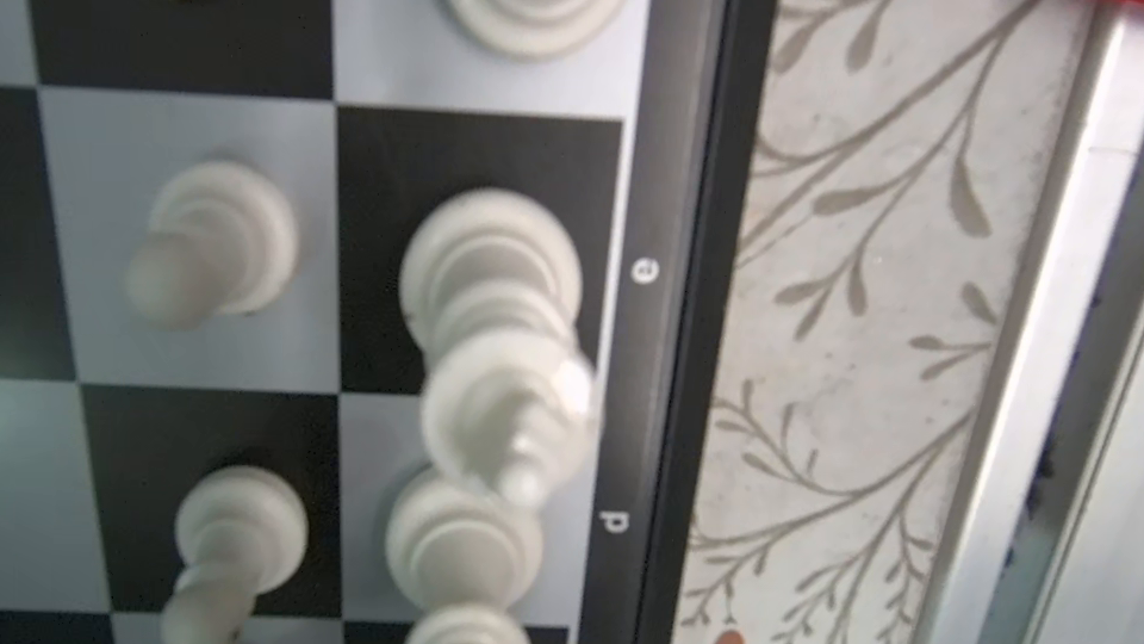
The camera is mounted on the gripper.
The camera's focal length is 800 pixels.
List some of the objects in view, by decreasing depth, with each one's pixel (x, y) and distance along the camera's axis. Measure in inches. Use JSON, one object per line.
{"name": "white round plastic object", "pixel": [447, 543], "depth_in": 3.7}
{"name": "white chess piece", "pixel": [198, 204], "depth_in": 3.3}
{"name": "white round plastic object", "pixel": [477, 249], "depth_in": 3.2}

